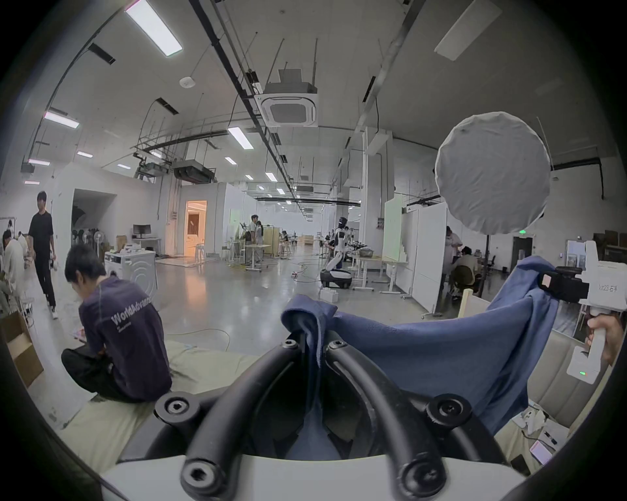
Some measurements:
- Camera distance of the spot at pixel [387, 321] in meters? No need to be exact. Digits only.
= 2.6
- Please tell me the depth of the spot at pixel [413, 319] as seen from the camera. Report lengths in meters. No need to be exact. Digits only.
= 2.5
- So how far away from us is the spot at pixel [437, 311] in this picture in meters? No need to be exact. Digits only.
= 2.6
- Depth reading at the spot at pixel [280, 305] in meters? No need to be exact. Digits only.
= 3.1
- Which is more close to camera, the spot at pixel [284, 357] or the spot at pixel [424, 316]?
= spot at pixel [284, 357]
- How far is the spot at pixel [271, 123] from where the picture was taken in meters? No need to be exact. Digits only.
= 2.9
